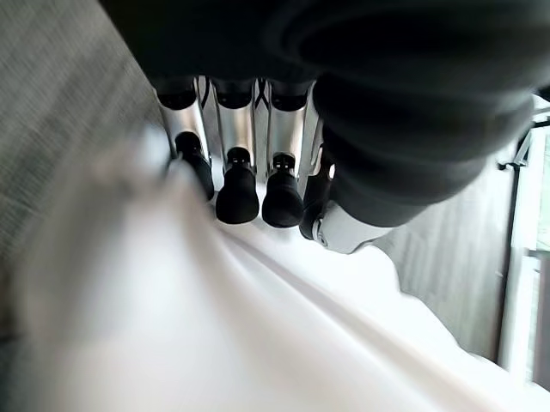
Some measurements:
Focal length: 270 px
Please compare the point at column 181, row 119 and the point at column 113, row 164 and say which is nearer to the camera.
The point at column 181, row 119

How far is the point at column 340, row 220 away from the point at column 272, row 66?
0.055 m

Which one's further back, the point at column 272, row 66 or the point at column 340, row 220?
The point at column 340, row 220

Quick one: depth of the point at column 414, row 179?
0.068 m

